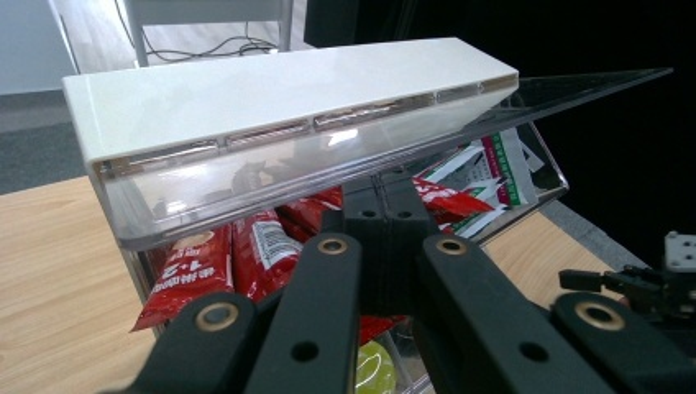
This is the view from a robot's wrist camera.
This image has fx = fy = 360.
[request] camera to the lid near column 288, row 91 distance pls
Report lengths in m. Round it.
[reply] 0.18 m
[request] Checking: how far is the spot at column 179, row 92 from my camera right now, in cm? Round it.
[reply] 16 cm
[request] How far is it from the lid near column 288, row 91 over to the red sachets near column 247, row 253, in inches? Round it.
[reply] 4 in
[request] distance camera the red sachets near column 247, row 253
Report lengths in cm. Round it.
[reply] 13 cm
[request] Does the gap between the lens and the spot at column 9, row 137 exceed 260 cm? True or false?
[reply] false
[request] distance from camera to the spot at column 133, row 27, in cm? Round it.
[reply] 158 cm
